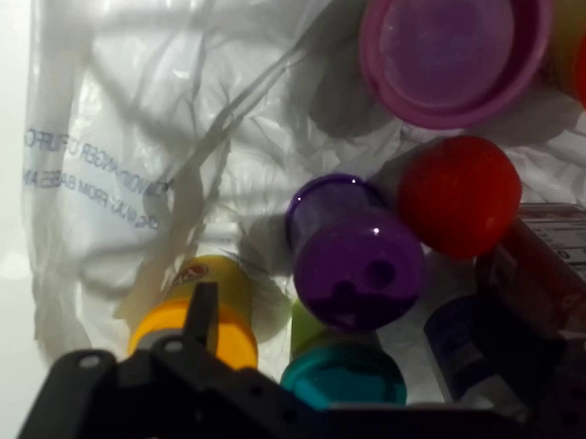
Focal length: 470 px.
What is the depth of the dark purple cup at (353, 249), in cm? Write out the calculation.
True size ≈ 4.2 cm
Edge pixels: (298, 298), (392, 216)
Size in the image = √((392 − 298)² + (298 − 216)²) = 125 px
Distance from the camera = focal length × true size ÷ size in the image = 470 × 4.2 ÷ 125 = 15.8 cm
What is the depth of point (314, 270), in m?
0.158
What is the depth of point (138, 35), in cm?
13.9
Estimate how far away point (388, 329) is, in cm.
23.1
